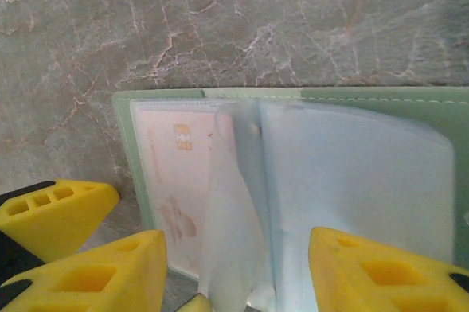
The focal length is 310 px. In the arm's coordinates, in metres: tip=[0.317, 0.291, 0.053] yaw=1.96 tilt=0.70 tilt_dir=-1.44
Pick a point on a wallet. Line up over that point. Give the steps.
Wallet: pixel (241, 169)
Going straight down, the gripper lands at: (292, 197)
Gap right in the picture ~ -0.017 m
Gap up in the picture ~ 0.010 m
Picture right, in the arm's axes = (cos(yaw), sin(yaw)) = (cos(1.96), sin(1.96)) = (-0.379, 0.925)
Picture up, in the arm's axes = (-sin(yaw), cos(yaw)) = (-0.925, -0.379)
Move = gap right * picture right + gap up * picture up = -0.017 * (-0.379, 0.925) + 0.010 * (-0.925, -0.379) = (-0.003, -0.020) m
New position = tip + move = (0.317, 0.291) + (-0.003, -0.020) = (0.314, 0.271) m
Length of the move = sqrt((-0.003)**2 + (-0.020)**2) = 0.02022 m
Lined up before the move (within 0.02 m)? 0.02022 >= 0.02, so no
